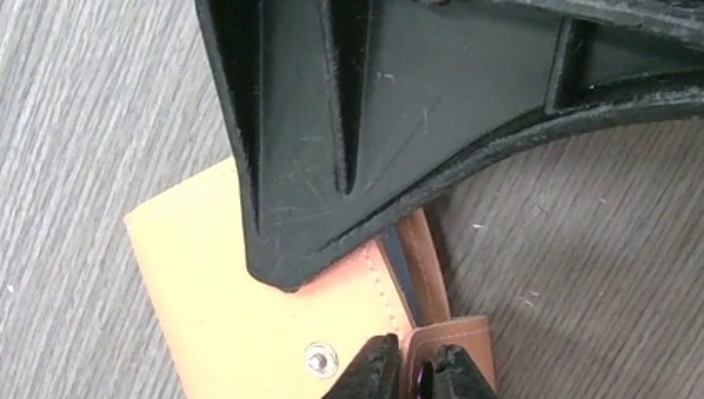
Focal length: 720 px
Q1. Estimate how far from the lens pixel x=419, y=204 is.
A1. 14.0cm.

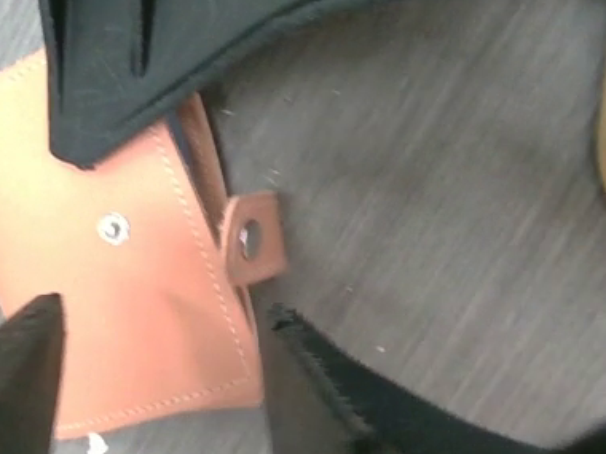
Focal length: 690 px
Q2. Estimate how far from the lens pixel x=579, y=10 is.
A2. 20.9cm.

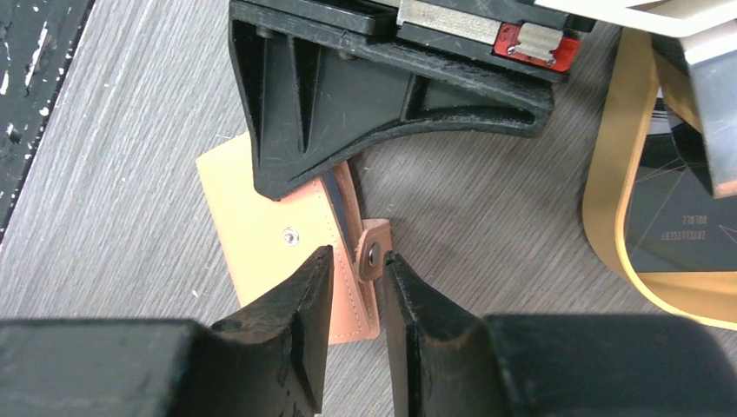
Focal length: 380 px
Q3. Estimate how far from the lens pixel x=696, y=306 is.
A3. 14.4cm.

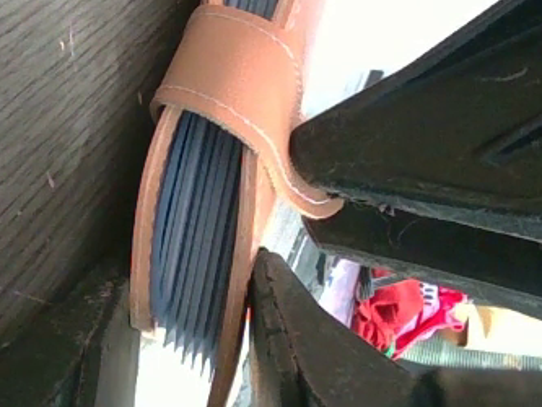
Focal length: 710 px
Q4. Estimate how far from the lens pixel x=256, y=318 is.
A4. 10.9cm.

